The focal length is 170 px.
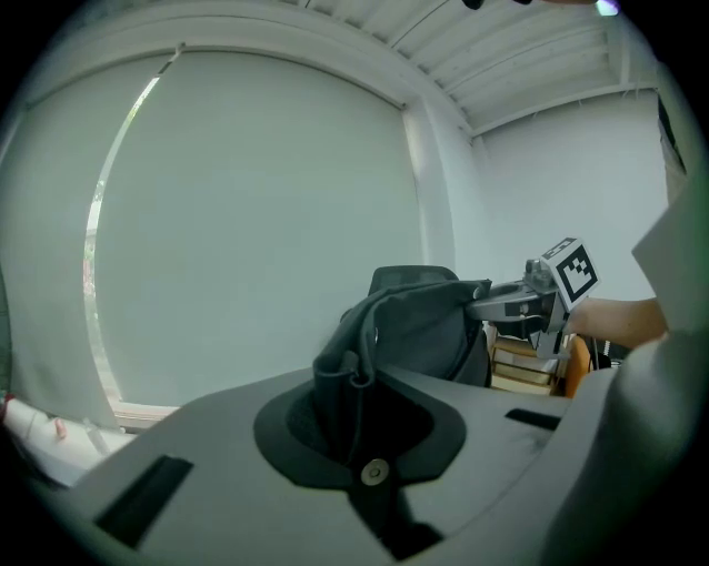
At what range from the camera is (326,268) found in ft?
2.519

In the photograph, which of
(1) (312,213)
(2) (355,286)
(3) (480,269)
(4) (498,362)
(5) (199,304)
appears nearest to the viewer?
(5) (199,304)

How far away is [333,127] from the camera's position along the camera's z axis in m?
0.767

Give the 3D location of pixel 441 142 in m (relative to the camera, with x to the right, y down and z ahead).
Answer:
(0.703, -1.131, 1.022)

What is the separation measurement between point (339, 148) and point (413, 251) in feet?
2.604

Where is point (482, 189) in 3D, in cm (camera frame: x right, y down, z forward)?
(149.1, -108.9, 151.6)

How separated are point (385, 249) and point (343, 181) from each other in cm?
44.1

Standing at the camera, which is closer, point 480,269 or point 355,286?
point 355,286

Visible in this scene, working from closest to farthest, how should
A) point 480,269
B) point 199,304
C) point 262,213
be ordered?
point 199,304 → point 262,213 → point 480,269

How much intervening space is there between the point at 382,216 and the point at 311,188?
0.440 meters

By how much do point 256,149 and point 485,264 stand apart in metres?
1.897

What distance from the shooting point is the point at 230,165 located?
525mm

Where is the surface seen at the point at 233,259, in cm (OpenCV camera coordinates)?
(-46.7, -9.2, 56.6)

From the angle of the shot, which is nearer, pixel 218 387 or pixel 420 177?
pixel 218 387

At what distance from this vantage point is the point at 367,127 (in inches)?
35.31

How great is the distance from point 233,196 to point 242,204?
2.03 inches

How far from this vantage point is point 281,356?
66.0 cm

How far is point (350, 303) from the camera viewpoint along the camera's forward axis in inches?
32.82

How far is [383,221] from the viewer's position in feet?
3.126

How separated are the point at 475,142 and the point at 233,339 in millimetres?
3080

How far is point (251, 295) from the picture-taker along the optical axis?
0.604m

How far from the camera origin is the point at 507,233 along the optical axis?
1453 millimetres

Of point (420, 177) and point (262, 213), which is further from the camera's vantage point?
point (420, 177)
